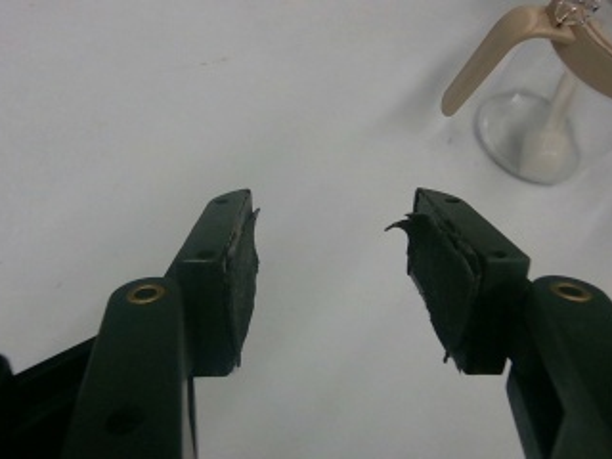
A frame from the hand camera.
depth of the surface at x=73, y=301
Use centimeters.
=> 19.6cm
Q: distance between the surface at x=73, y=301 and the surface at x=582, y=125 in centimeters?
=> 27.3cm
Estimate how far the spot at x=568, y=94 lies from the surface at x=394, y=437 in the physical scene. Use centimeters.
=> 19.1cm
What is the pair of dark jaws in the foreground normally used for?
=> They are used to grasp and hold objects between them.
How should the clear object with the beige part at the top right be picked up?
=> Hold it gently by its beige handle and avoid knocking or squeezing the clear part.
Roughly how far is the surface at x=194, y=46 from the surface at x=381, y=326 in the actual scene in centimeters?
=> 20.9cm
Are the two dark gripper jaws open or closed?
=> The jaws are open, with an empty gap between them.
